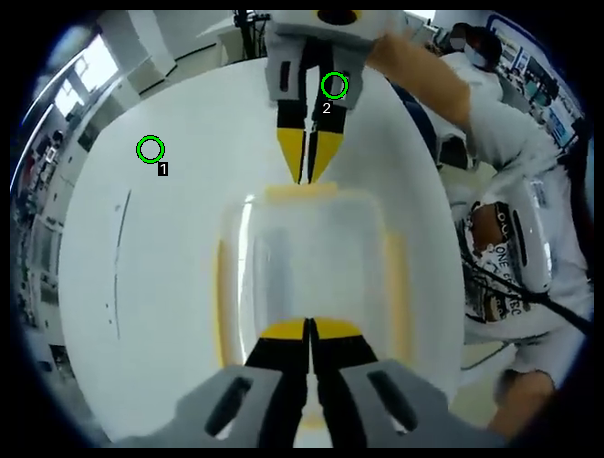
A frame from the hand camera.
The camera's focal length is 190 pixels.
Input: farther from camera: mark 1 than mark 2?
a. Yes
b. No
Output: a. Yes
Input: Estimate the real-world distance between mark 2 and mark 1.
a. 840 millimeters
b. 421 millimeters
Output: b. 421 millimeters
